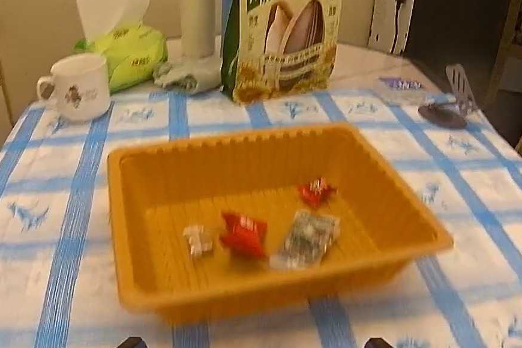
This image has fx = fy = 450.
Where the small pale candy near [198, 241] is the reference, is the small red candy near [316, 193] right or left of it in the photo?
Right
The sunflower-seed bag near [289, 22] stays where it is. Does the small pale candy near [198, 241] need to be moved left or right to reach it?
Right
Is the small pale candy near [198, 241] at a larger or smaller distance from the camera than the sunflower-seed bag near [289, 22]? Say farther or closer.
Closer
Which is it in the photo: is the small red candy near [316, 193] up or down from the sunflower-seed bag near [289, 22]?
Down
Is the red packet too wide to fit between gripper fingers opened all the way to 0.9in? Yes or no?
Yes
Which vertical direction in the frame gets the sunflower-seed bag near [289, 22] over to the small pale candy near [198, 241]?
Down
